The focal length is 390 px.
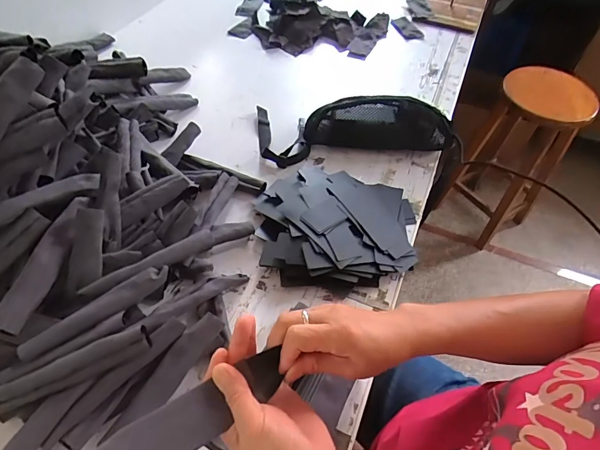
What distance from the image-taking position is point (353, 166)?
2.453 ft

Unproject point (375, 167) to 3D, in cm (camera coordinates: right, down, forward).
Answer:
(14.6, -11.1, 74.7)

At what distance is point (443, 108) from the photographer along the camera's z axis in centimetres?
90.3

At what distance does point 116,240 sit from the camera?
1.811 ft

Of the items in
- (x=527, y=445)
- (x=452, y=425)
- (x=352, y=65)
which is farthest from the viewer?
(x=352, y=65)

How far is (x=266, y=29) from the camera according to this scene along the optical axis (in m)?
1.04

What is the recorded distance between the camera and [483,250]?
5.184 ft

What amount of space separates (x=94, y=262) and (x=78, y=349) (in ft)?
0.37

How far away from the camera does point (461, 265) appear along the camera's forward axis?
60.87 inches

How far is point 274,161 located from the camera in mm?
739

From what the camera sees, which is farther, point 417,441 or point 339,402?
point 339,402

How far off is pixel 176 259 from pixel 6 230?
20.8 centimetres

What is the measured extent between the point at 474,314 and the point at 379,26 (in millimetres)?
934

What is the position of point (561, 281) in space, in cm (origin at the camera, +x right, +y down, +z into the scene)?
(105.2, 22.9, 153.0)

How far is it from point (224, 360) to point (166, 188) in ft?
1.06

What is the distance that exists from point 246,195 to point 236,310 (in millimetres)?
221

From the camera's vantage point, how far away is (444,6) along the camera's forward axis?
1191 millimetres

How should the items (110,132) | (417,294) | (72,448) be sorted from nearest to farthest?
1. (72,448)
2. (110,132)
3. (417,294)

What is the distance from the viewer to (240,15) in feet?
3.67

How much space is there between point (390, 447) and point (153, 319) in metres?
0.31

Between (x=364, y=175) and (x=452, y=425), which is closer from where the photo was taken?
(x=452, y=425)

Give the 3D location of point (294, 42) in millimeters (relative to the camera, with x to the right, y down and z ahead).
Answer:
(-13, -467, 997)

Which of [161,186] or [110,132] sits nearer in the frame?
[161,186]
